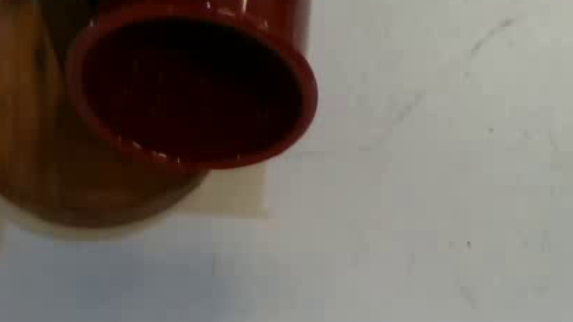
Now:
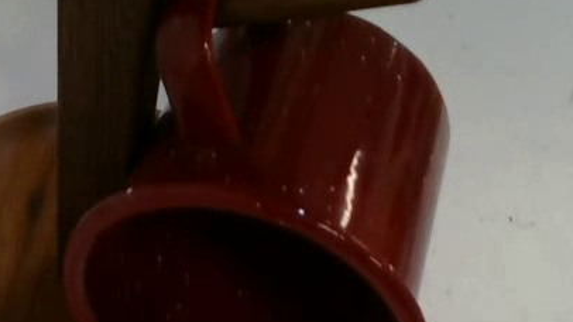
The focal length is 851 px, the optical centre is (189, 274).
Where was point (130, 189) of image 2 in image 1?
[92, 22]
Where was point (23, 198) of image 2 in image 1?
[30, 55]
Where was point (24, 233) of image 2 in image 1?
[39, 81]
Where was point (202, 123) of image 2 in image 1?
out of view
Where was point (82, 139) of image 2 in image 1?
out of view
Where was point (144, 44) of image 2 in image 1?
out of view
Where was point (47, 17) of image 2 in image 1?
out of view
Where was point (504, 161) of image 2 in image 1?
out of view
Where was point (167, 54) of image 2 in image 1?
out of view
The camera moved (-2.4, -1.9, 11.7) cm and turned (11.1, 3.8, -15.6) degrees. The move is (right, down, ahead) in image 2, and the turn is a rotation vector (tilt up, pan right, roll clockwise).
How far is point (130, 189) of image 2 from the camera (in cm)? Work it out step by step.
In image 1: (92, 22)
Lens distortion: small
With the camera's turn undone = (92, 22) rotated by (-11.1, -3.8, 15.6) degrees = (87, 167)
Disparity in x = 87 - 130 = -43 px
Pixels from centre = 87 - 189 = -102 px
Depth = (focal length · move right - pixels from centre · move ahead) / disparity = (851 · (-2.4) - (-102) · 11.7) / (-43) = (-2042.4 - (-1193.4)) / (-43) = -849 / (-43) = 19.7 cm
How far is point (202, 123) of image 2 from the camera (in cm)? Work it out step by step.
In image 1: out of view, so can't triangulate
Estimated depth ≈ 20.8 cm
